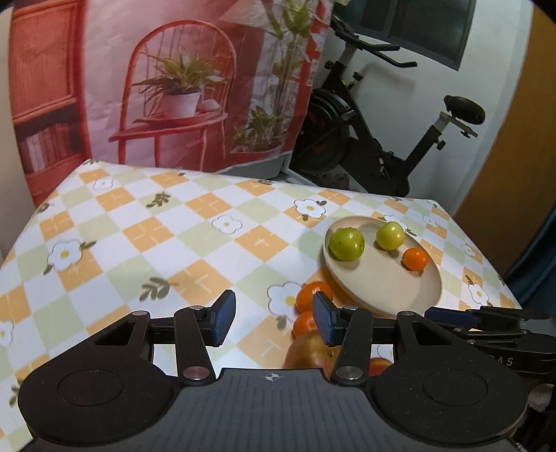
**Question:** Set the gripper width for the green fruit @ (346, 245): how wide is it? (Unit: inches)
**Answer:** About 1.9 inches, judging by the image.

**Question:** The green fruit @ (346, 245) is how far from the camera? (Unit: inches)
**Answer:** It's about 13.2 inches away.

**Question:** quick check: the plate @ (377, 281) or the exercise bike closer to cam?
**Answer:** I'd say the plate.

